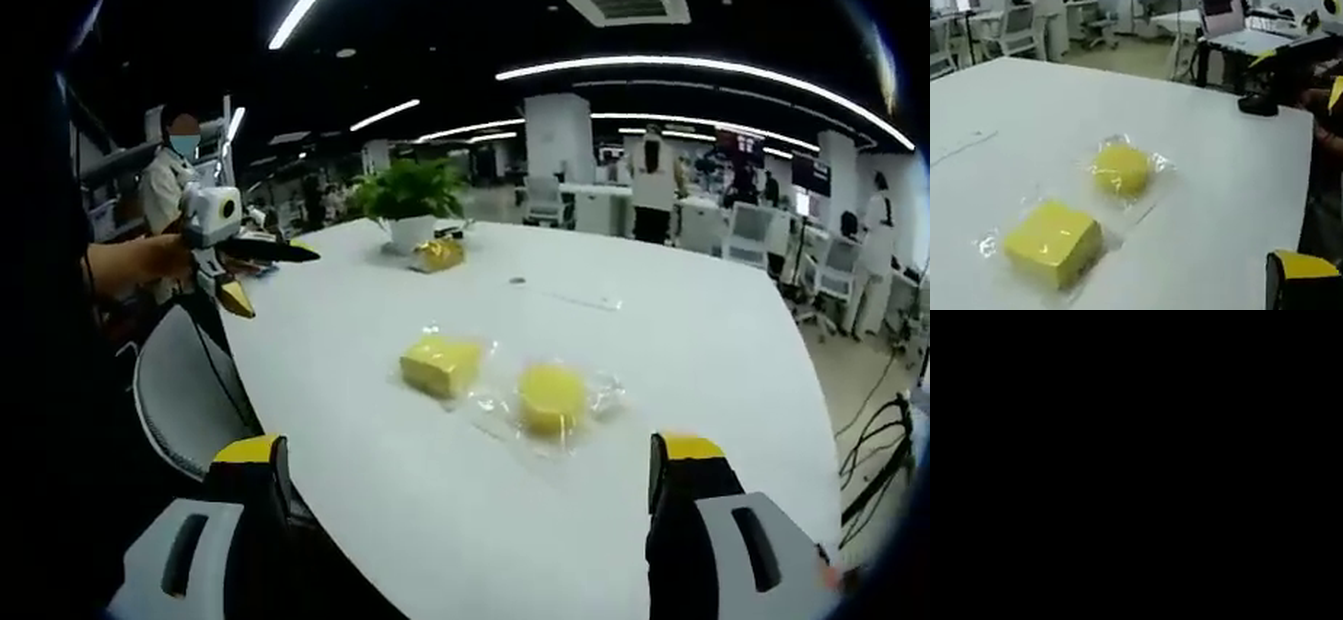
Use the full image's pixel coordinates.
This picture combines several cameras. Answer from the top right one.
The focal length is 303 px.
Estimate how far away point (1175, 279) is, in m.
0.279
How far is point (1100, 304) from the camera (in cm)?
25.9
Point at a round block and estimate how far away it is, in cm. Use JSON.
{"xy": [1120, 167], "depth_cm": 40.3}
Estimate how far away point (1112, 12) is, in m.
4.767
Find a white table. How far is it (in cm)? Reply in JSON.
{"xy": [1202, 279], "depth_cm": 27.2}
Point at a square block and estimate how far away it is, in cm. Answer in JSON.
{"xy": [1052, 244], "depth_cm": 28.4}
